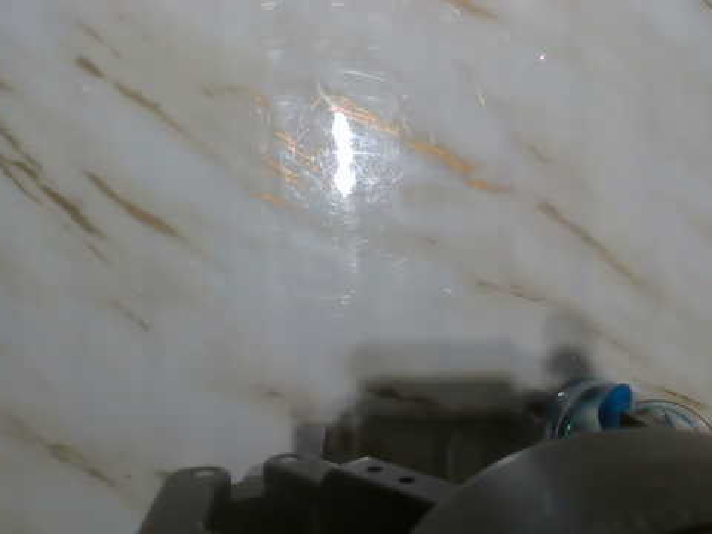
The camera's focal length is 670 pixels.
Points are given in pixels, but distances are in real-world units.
spatial distance the point at (469, 98) to the point at (515, 387): 7.3 inches
spatial distance the point at (472, 292) to the point at (640, 49): 7.3 inches
spatial distance the point at (454, 384) to the point at (61, 98): 12.1 inches
the point at (61, 98) camera distance: 16.6 inches
